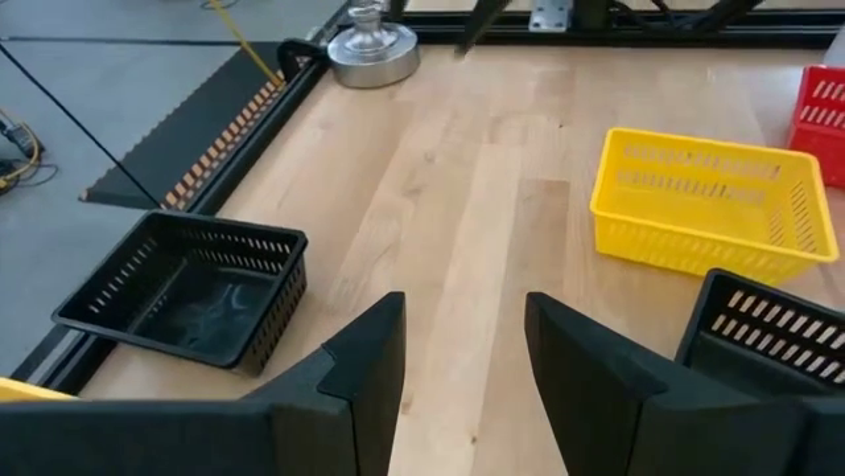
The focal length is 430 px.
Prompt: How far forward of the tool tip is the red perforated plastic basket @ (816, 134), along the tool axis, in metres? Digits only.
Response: 0.260

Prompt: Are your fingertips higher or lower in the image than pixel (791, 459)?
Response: higher

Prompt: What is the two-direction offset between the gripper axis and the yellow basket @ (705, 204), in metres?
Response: right 0.235 / down 0.041

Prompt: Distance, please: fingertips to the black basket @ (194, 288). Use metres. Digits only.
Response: 0.335

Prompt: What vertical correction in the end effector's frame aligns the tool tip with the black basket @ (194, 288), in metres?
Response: down 0.109

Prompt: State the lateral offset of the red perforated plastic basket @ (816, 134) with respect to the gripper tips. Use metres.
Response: right 0.308

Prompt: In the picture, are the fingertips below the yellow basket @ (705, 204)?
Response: yes

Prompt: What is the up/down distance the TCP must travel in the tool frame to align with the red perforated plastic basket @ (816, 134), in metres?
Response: up 0.020

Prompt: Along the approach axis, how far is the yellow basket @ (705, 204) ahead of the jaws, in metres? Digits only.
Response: 0.267

